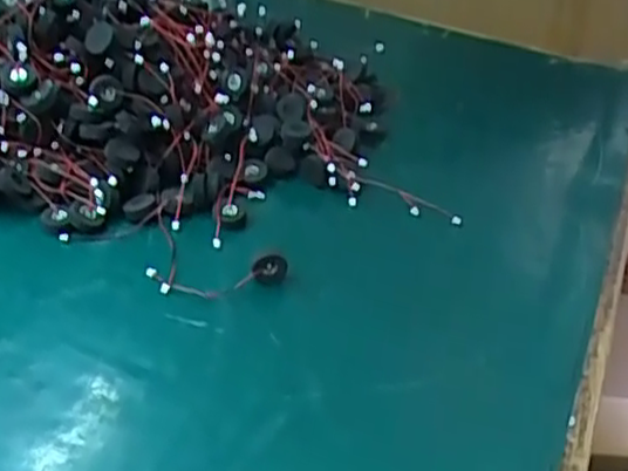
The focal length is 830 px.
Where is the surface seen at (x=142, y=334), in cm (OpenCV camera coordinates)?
(-9.1, 5.2, 44.4)

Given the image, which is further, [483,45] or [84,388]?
[483,45]

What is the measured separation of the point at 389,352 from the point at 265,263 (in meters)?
0.089

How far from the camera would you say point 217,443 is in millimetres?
394

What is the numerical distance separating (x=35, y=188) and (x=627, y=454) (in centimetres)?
78.3

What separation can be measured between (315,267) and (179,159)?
0.403ft

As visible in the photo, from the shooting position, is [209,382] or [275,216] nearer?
[209,382]

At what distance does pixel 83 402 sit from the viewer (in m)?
0.408

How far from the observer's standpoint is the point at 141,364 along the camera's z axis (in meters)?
0.426

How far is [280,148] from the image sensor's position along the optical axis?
576mm

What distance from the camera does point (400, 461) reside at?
0.399 meters

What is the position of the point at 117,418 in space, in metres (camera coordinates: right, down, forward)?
(-0.094, 0.088, 0.402)

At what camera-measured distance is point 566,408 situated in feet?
1.405

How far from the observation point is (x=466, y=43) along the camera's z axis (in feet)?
2.591

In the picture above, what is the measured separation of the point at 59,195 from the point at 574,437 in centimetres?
33.0

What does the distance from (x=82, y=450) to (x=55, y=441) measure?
0.044ft

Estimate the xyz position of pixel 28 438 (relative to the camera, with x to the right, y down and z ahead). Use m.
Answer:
(-0.132, 0.094, 0.391)

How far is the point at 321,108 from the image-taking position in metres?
0.613

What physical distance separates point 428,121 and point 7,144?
308mm

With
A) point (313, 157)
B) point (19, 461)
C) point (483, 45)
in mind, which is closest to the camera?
point (19, 461)

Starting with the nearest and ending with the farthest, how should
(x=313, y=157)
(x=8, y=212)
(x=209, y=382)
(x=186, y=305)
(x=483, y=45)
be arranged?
(x=209, y=382)
(x=186, y=305)
(x=8, y=212)
(x=313, y=157)
(x=483, y=45)

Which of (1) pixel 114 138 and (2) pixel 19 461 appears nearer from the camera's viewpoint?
(2) pixel 19 461

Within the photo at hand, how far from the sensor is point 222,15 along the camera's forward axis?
688 mm
